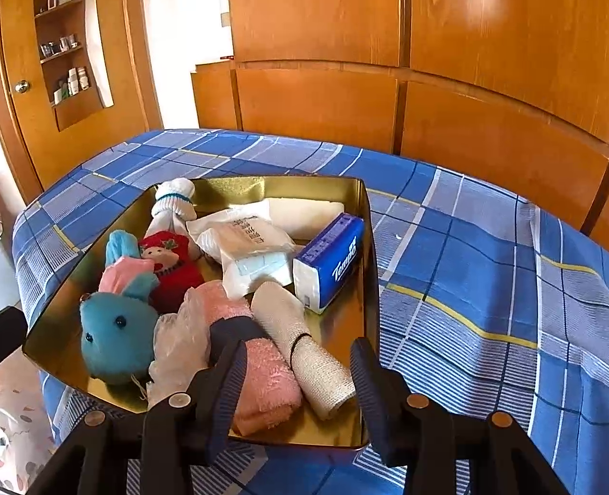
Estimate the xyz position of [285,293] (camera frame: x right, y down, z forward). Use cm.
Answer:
(-1.4, 3.4, 21.3)

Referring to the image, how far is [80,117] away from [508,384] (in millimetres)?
2813

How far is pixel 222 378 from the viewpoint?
0.273ft

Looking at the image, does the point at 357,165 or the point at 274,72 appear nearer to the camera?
the point at 357,165

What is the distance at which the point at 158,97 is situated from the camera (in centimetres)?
155.6

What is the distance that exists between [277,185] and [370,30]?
12.72 inches

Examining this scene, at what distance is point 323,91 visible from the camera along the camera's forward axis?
1.651 feet

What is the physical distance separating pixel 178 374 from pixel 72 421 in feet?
0.465

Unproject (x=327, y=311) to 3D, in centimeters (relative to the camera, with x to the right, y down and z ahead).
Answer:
(1.9, 5.3, 24.2)

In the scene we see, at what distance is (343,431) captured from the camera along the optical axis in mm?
163

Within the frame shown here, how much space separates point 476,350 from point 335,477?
6.00 inches

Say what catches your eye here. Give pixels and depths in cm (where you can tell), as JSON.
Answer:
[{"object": "pink towel roll", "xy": [266, 376], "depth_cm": 16.0}, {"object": "teal plush", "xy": [117, 338], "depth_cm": 16.7}, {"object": "gold tin", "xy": [364, 266]}, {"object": "blue checked bedspread", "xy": [472, 276], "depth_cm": 26.8}]

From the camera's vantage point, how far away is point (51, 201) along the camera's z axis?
474 mm

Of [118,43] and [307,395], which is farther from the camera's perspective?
[118,43]

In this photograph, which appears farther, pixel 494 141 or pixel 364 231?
pixel 494 141

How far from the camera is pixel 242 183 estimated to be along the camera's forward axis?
1.131 ft

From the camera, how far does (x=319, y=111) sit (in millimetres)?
534

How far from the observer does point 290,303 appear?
0.204m
